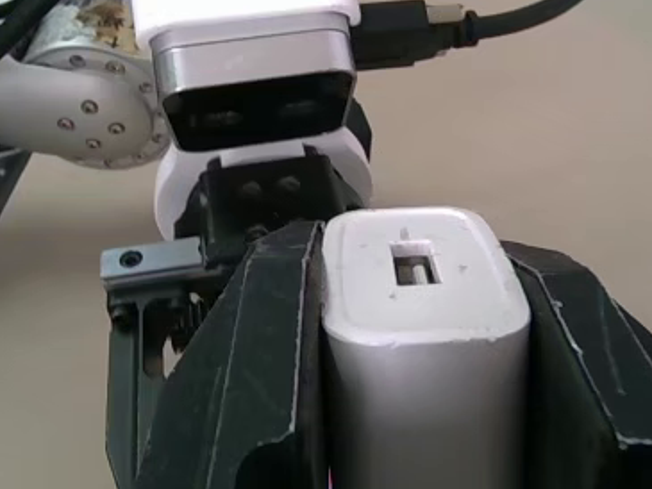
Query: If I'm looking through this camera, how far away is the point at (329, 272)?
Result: 8.2 cm
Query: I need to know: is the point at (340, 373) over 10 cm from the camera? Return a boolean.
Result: False
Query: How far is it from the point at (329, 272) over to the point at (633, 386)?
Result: 3.4 cm
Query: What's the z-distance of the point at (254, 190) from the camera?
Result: 18.3 cm
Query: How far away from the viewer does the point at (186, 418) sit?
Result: 6.1 cm
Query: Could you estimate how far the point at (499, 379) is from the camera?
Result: 7.2 cm
